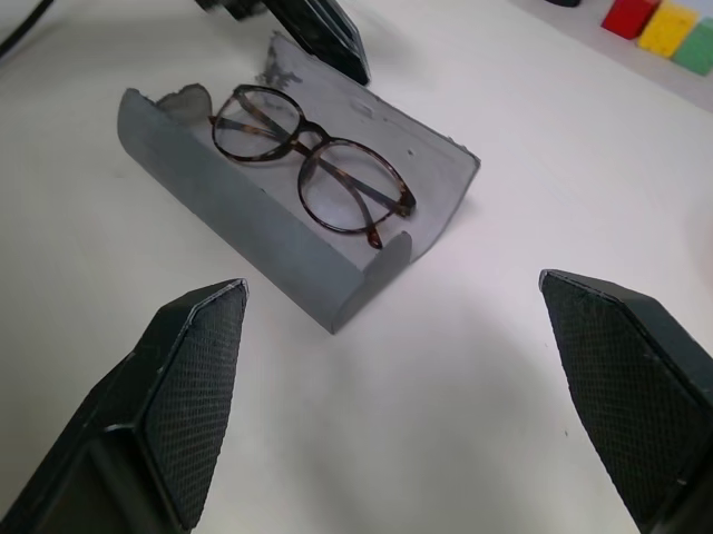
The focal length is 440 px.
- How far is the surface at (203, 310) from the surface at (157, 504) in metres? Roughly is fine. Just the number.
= 0.03
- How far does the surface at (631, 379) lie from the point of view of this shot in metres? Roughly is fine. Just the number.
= 0.07
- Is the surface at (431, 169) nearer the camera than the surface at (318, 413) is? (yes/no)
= no
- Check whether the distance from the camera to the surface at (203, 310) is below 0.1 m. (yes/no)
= yes
